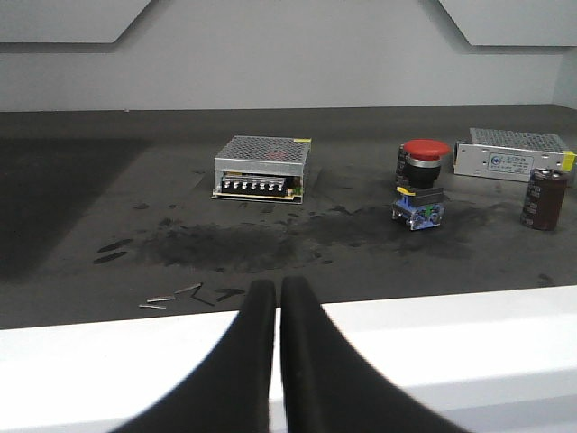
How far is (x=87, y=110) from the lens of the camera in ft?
3.001

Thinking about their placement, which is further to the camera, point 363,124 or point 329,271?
point 363,124

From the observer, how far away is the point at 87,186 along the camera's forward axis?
508 millimetres

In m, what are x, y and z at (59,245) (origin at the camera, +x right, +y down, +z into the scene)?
(-0.183, 0.041, 0.375)

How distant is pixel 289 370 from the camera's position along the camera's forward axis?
0.093 metres

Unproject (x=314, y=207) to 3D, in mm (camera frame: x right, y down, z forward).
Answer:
(37, 11, 455)

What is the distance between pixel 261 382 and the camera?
0.072 m

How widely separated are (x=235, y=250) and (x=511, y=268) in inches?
8.58

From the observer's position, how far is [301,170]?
18.10 inches

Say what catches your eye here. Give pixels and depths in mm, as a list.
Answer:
- red-capped switch [421, 183]: 400 mm

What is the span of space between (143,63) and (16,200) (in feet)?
1.666

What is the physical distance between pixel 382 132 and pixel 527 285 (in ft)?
1.574

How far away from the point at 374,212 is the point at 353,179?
0.325 ft

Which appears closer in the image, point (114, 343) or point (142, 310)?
point (114, 343)

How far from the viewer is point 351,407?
0.065 metres

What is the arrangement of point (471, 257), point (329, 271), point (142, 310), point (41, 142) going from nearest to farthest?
1. point (142, 310)
2. point (329, 271)
3. point (471, 257)
4. point (41, 142)

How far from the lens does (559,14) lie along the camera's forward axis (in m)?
0.962

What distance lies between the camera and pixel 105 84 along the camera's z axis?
901 millimetres
